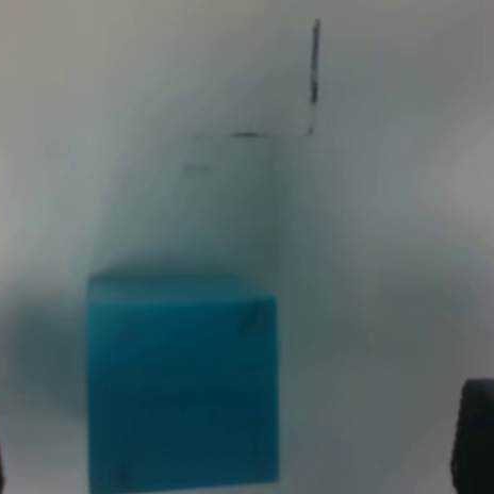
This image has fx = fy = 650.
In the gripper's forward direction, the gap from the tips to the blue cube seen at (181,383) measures 7 millimeters.
